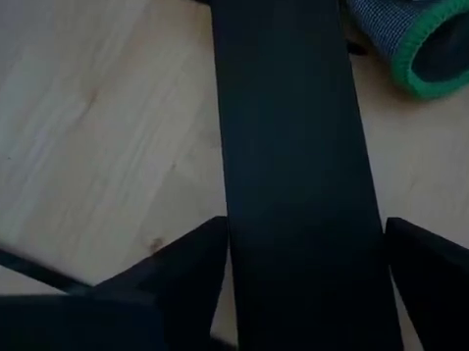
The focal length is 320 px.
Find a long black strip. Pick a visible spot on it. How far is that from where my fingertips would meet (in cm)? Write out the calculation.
Where the fingertips would meet: pixel (306, 229), depth ≈ 10.9 cm
Long black strip: pixel (314, 293), depth ≈ 10.9 cm
Forward = object depth - fingertip depth = 10.9 - 10.9 = 0.0 cm
Right of the fingertips ≈ 0.3 cm
Down from the fingertips ≈ 2.2 cm
Distance = sqrt(forward^2 + right^2 + down^2) = sqrt(0.0^2 + 0.3^2 + 2.2^2) = 2.2 cm
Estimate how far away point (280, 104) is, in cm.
12.6
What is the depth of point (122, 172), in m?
0.133
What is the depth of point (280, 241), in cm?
11.4
